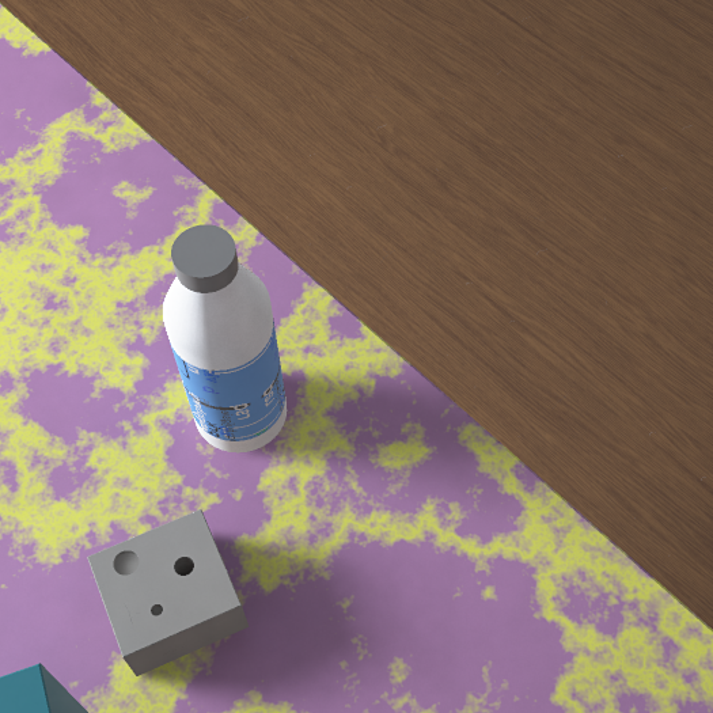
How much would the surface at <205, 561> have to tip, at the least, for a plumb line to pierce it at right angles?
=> 0 deg
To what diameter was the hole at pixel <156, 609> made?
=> 0.006 m
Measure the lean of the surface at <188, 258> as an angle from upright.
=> 90 deg
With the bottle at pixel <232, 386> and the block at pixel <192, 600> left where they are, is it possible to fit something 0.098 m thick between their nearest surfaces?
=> nope
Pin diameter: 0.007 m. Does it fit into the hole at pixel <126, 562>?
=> yep
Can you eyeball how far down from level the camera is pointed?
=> 60 deg
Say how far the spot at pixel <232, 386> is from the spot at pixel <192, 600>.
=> 0.110 m
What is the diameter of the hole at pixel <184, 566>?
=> 0.010 m
